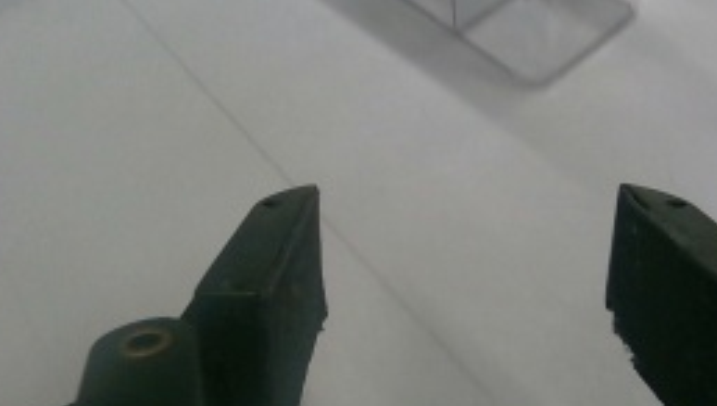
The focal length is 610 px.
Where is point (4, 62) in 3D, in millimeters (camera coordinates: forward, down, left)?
(275, -61, 153)

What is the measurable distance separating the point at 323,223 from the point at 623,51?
0.127m

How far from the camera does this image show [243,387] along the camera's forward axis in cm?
7.5

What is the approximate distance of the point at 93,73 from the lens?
10.27 inches

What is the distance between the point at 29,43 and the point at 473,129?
8.08 inches

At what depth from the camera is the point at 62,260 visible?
0.210m

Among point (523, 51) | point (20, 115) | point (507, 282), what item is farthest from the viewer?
point (20, 115)

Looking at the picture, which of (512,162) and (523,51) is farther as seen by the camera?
(523,51)

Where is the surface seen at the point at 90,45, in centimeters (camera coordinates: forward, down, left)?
(27.1, -6.8, 11.5)

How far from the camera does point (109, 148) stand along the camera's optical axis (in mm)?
234

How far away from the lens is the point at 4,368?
0.628ft

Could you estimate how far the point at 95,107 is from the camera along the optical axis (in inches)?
9.80

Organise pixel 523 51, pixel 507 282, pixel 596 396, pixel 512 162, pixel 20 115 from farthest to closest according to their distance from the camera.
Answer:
1. pixel 20 115
2. pixel 523 51
3. pixel 512 162
4. pixel 507 282
5. pixel 596 396

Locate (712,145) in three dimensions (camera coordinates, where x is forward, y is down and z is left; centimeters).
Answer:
(18.7, -1.9, -11.6)

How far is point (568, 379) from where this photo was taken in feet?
0.515

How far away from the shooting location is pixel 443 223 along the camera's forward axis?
19.0cm

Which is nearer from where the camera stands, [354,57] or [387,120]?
[387,120]

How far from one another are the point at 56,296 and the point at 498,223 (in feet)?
0.470

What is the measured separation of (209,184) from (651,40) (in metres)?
0.170

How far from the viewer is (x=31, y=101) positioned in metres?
0.258

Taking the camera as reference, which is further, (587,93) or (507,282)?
(587,93)

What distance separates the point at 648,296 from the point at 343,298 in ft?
0.357

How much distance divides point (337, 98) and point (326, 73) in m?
0.015
